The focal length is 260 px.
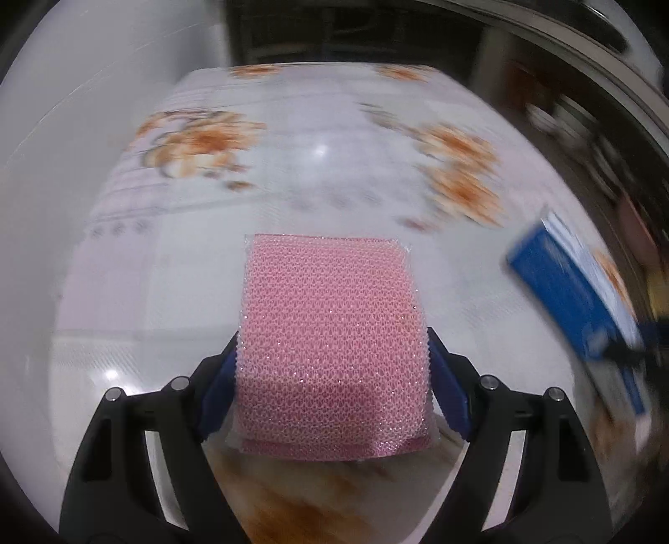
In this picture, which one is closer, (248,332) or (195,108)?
(248,332)

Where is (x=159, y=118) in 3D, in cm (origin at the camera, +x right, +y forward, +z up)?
(-23.1, 23.3, 19.3)

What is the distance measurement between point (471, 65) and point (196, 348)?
1.268m

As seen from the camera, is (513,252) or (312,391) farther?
(513,252)

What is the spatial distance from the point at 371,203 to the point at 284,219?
62mm

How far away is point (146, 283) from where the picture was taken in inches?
5.10

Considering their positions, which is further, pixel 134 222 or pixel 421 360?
pixel 134 222

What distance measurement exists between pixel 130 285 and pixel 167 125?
21.7 cm

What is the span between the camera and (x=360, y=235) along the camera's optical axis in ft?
0.534

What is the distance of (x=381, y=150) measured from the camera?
0.706 feet

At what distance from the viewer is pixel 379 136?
22.9cm

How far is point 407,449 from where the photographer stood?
0.270 feet

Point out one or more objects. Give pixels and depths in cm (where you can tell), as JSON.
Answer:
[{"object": "clear wrapper", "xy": [333, 335]}, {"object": "long blue-and-white cardboard toothpaste box", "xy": [586, 301]}, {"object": "glossy floral-print tablecloth", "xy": [293, 176], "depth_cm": 18.9}]

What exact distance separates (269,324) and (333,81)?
376 millimetres

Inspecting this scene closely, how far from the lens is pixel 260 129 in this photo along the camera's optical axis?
0.227 meters

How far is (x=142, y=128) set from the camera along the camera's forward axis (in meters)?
0.221

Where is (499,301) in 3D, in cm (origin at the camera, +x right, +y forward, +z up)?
(10.8, 14.3, -2.3)

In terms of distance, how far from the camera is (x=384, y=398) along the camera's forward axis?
0.086m
